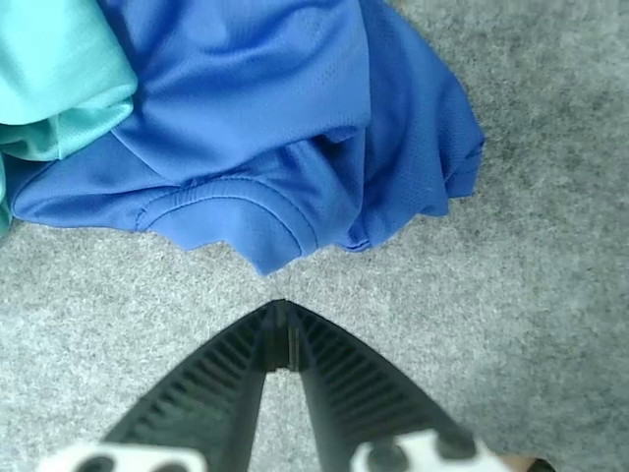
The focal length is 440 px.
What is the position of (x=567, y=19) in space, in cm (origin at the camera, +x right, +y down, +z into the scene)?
(9.8, -8.3, 17.0)

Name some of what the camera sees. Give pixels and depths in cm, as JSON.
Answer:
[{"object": "teal shirt", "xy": [49, 79], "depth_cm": 14.1}]

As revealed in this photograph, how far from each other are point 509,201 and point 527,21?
70 millimetres

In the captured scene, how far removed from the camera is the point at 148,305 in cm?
21.4

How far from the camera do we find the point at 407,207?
0.547ft

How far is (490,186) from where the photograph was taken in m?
0.185

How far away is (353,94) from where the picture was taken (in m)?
0.141

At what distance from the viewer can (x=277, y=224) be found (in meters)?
0.147

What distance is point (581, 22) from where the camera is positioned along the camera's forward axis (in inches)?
6.66

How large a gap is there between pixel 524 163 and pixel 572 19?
0.056 m

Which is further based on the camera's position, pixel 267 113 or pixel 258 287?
pixel 258 287

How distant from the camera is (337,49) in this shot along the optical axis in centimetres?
13.7

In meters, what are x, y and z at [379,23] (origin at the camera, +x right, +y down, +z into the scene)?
(0.025, -0.081, 0.168)

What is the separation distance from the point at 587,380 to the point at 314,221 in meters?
0.144

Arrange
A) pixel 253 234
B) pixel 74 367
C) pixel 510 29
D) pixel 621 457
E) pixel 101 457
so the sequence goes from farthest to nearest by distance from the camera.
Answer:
pixel 74 367 > pixel 621 457 > pixel 510 29 > pixel 253 234 > pixel 101 457

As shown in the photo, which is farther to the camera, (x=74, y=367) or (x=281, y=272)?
(x=74, y=367)

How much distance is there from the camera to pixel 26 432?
0.774ft

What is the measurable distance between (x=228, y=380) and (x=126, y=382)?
0.152 metres
